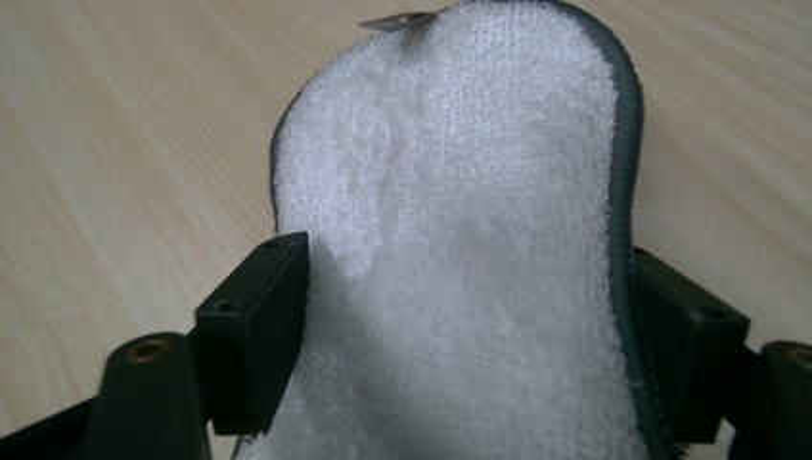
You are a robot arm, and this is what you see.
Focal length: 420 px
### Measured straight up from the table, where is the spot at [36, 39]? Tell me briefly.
Relative to the table, the height of the spot at [36, 39] is 0.000 meters.

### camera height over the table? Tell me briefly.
The camera is 0.114 meters above the table.

